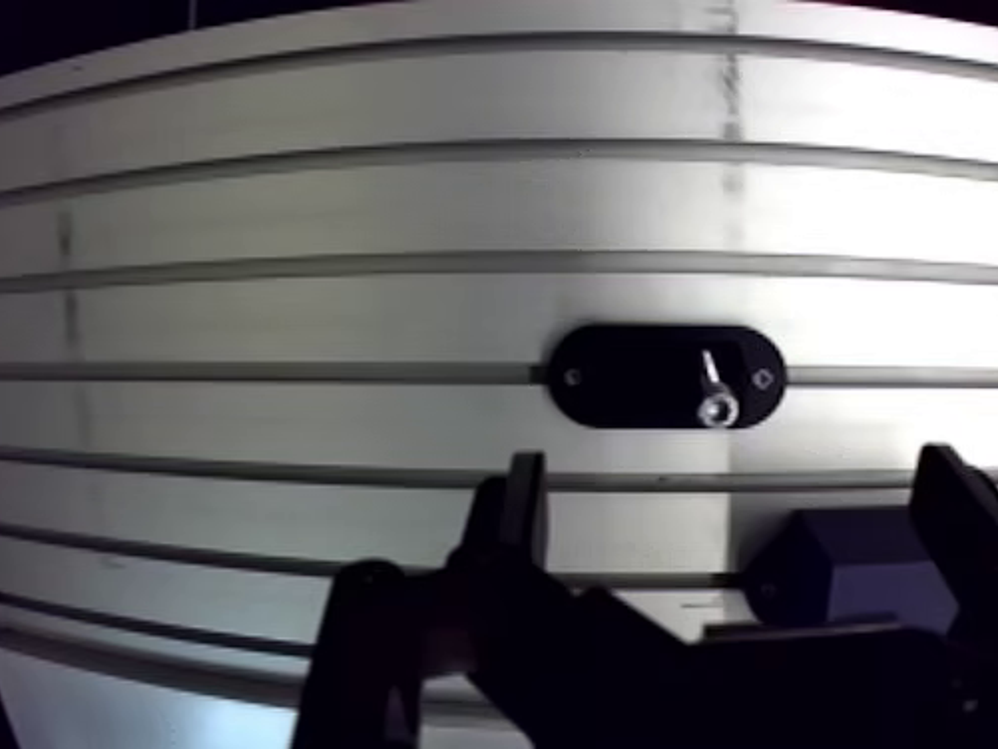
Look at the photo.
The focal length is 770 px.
Compute the depth of the black oval holder in camera coordinates.
Options: 0.100 metres | 0.181 metres | 0.600 metres | 0.330 metres
Answer: 0.330 metres
Give me the longest visible dimension of the black oval holder.
Options: 0.199 metres | 0.060 metres | 0.109 metres | 0.362 metres
Answer: 0.109 metres
What would you say the width of the black oval holder is?
Options: 0.045 metres | 0.169 metres | 0.087 metres | 0.023 metres
Answer: 0.045 metres
